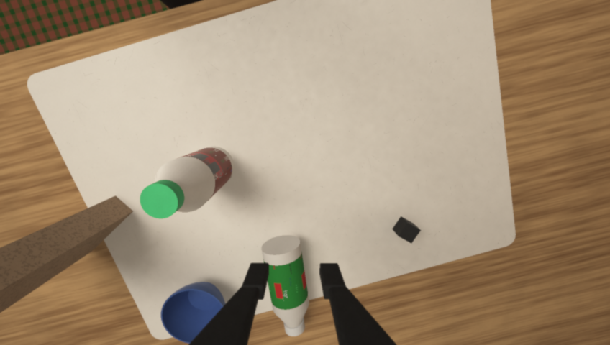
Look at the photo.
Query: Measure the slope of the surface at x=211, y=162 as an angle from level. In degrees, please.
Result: 90
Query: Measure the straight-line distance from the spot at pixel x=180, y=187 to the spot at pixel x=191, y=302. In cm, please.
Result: 26.1
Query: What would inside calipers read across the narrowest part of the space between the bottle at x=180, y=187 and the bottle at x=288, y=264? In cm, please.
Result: 9.9
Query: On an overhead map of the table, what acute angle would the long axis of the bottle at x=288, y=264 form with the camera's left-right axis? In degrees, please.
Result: 82
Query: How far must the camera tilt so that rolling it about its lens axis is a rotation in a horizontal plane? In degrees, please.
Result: 13
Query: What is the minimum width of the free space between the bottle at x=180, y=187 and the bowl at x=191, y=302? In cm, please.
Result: 13.1
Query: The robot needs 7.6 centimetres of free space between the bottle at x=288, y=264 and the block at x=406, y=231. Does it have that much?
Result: yes
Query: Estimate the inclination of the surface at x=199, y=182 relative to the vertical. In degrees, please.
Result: 25
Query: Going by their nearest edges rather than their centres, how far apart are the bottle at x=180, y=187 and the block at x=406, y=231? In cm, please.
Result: 24.5
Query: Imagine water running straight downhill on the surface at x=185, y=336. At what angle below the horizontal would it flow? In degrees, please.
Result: 78
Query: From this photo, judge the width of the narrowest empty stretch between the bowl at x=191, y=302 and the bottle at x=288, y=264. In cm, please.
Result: 6.2
